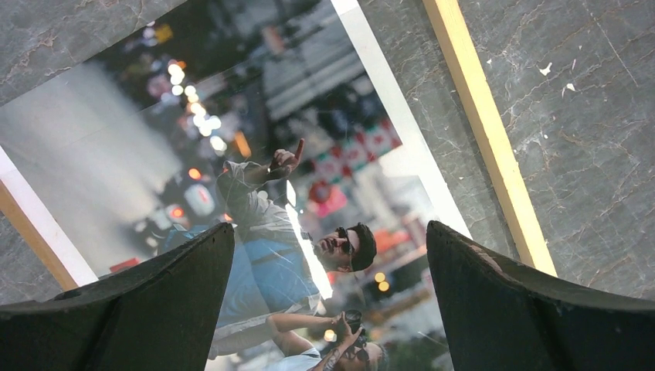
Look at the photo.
the tan strip near (508, 182) lateral side: Right.
the tan strip near (508, 182) range from camera: 27.0 centimeters.
